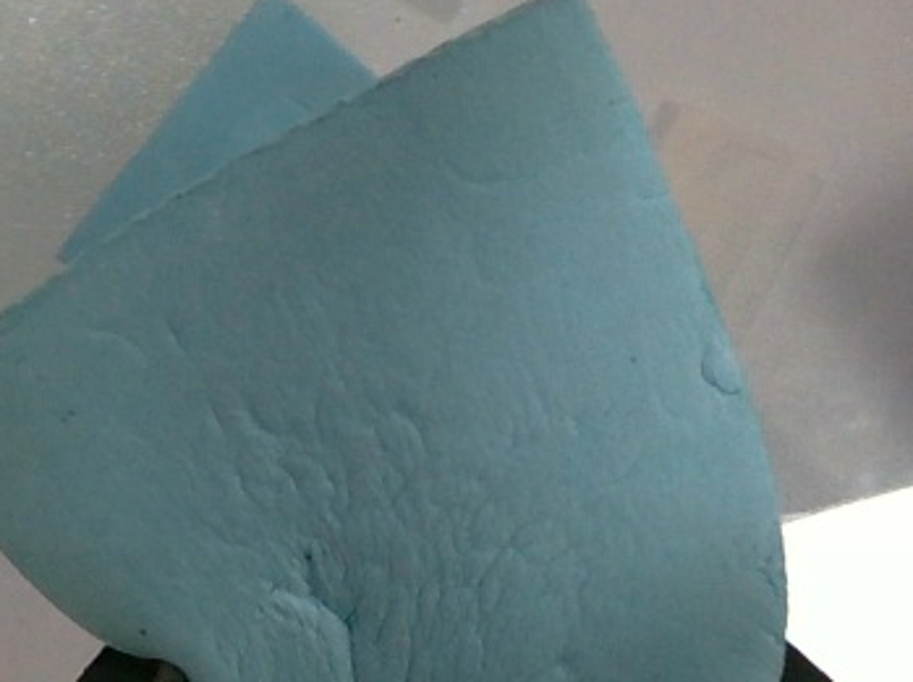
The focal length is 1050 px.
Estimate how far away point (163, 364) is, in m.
0.078
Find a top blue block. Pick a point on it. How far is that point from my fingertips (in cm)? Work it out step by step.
Where the fingertips would meet: pixel (417, 581), depth ≈ 10.2 cm
Top blue block: pixel (380, 508), depth ≈ 7.8 cm
Ahead = object depth − fingertip depth = 7.8 − 10.2 = -2.4 cm
Right of the fingertips ≈ -0.5 cm
Down from the fingertips ≈ -1.0 cm
Straight-line distance = √(ahead² + right² + down²) = √((-2.4)² + (-0.5)² + (-1.0)²) = 2.6 cm
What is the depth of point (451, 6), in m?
0.231
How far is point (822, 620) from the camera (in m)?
0.217
